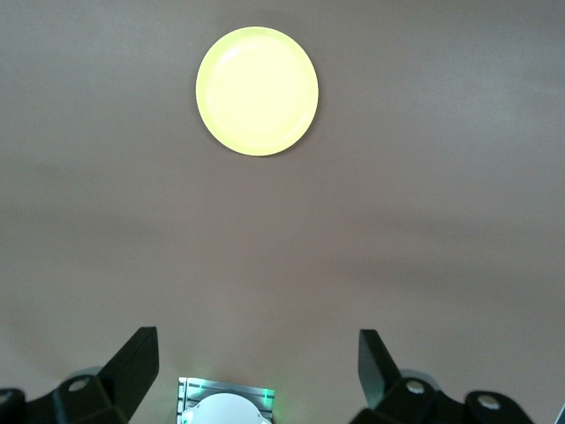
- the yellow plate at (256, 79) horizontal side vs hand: left
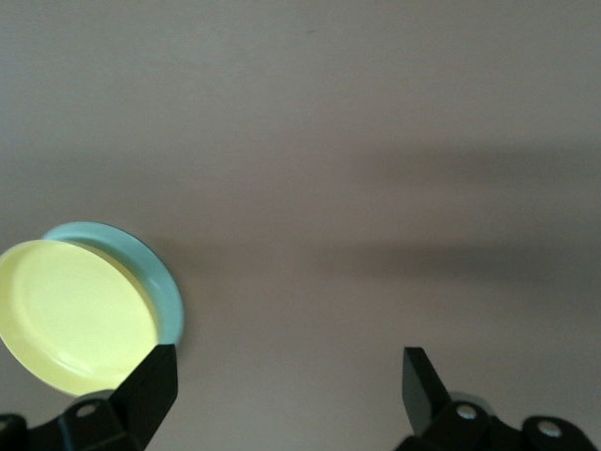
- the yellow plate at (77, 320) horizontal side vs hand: left
